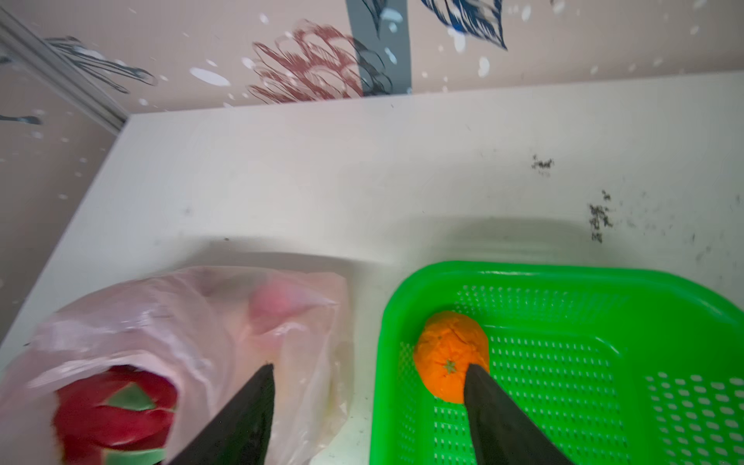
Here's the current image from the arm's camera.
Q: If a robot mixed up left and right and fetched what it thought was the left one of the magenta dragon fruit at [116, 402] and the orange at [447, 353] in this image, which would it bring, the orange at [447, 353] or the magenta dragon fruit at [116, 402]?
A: the orange
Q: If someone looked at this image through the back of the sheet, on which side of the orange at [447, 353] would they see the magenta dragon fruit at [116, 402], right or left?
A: right
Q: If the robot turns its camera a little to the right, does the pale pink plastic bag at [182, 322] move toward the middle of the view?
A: no
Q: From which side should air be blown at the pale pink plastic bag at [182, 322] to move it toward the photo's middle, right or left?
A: left
